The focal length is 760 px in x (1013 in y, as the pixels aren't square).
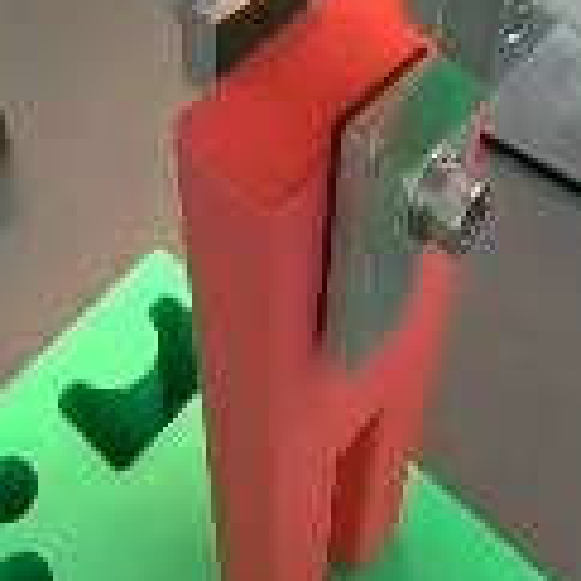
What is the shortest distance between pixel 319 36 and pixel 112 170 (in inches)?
12.56

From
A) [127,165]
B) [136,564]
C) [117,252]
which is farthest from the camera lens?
[127,165]

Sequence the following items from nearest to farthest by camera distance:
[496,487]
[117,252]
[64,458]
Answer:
1. [64,458]
2. [496,487]
3. [117,252]

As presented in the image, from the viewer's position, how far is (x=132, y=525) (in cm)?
25.3

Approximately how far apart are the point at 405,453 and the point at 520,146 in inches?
10.76

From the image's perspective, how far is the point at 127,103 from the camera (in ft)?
1.54

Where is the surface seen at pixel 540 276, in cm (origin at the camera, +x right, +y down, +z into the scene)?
(13.2, -0.5, 40.8)

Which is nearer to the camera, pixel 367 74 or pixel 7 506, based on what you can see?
pixel 367 74

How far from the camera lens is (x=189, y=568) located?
0.25 meters

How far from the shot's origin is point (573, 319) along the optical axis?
0.39 meters

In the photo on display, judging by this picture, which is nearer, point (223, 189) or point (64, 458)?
point (223, 189)

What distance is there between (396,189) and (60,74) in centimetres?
41.3

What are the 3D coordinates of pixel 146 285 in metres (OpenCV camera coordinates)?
(-0.061, -0.001, 0.317)

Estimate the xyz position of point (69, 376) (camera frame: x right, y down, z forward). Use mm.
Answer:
(-86, 25, 287)

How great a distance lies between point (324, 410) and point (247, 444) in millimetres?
17

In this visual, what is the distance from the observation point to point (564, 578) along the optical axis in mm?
310

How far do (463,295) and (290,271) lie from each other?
0.29 meters

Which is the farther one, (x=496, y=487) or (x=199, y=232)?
(x=496, y=487)

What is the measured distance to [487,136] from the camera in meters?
0.47

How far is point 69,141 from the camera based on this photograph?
0.45 meters

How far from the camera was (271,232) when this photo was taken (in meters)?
0.11

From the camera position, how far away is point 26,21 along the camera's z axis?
51.1 centimetres

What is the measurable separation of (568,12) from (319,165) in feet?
0.16
